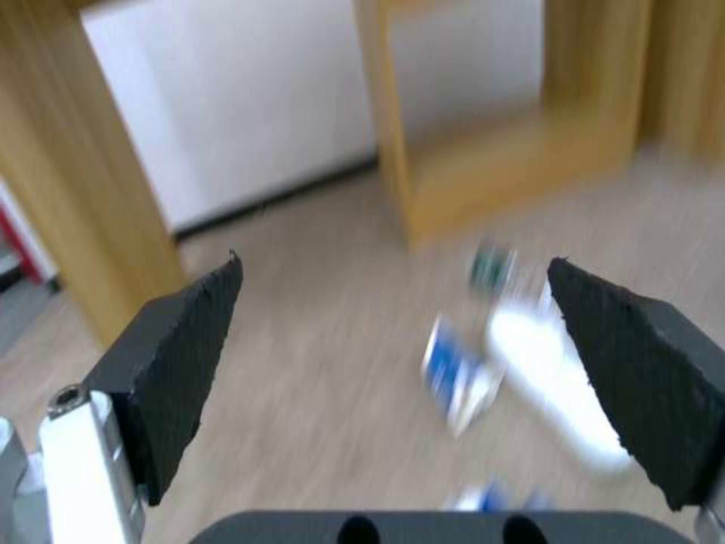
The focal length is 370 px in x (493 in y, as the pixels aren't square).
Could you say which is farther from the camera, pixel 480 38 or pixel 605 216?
pixel 480 38

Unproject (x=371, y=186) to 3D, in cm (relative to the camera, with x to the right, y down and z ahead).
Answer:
(2.9, -21.1, 121.8)

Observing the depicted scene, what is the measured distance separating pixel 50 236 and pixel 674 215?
3.888 ft

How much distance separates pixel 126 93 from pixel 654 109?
149.5 centimetres

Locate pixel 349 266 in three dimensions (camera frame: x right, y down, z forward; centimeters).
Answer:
(-3.4, -0.7, 92.2)

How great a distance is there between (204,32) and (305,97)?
333 millimetres

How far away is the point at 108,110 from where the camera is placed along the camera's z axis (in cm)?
86.1

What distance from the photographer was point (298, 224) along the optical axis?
1.166 m

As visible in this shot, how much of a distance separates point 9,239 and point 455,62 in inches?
66.82

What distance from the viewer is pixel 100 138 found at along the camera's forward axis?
31.81 inches

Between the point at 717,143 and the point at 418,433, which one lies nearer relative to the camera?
the point at 418,433

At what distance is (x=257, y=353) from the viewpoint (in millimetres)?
781

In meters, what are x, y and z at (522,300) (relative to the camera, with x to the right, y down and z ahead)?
(0.290, 0.041, 0.654)

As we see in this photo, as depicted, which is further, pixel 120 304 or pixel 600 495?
pixel 120 304

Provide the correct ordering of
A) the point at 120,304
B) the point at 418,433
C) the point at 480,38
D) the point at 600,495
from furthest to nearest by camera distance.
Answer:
1. the point at 480,38
2. the point at 120,304
3. the point at 418,433
4. the point at 600,495

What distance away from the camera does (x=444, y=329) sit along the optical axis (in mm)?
683

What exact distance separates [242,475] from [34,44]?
0.713 m

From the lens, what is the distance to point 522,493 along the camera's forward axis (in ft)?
1.496

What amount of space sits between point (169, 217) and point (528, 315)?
119.3cm

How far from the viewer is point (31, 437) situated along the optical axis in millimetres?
781

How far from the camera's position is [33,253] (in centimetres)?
124.6

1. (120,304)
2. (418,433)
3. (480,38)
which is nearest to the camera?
(418,433)

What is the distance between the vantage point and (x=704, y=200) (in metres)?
0.739
